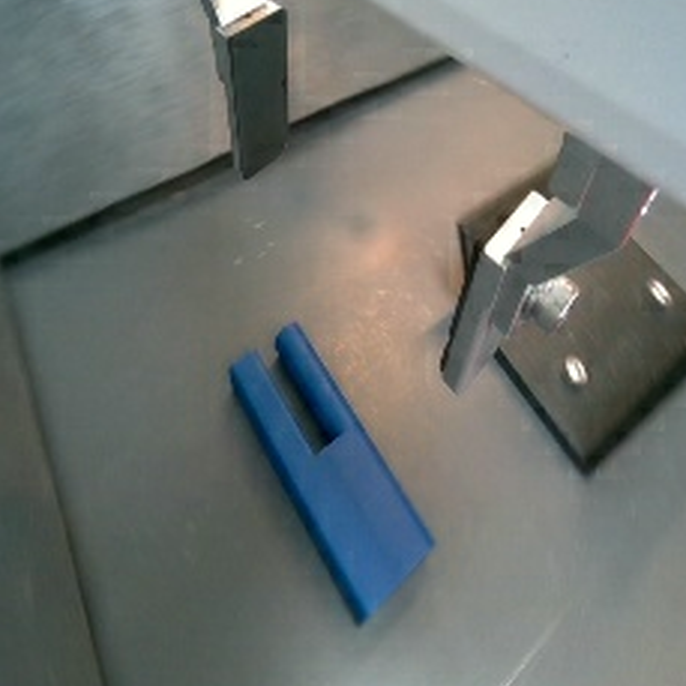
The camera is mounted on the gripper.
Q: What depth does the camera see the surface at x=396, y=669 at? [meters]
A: approx. 0.180 m
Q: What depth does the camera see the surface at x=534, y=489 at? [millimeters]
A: approx. 220 mm
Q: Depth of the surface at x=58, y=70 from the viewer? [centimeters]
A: approx. 23.5 cm
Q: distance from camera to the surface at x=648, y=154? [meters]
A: approx. 0.061 m
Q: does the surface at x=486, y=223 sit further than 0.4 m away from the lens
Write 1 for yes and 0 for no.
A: 0
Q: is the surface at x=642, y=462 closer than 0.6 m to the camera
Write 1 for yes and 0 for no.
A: 1
